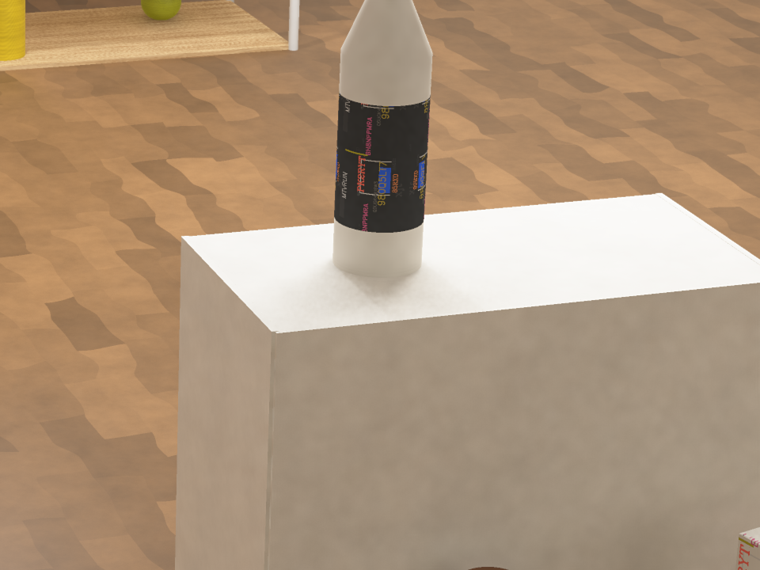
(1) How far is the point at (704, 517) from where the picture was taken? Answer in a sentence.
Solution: It's 2.40 m away.
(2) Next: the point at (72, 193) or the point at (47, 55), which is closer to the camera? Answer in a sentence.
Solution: I'd say the point at (72, 193).
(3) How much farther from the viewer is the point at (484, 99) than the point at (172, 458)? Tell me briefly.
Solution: Just about 1.23 m.
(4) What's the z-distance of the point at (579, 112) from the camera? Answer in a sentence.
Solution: It's about 3.96 m away.
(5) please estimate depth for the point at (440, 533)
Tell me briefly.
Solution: Roughly 2.30 m from the viewpoint.
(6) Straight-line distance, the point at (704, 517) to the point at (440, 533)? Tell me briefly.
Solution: Somewhere around 0.25 m.
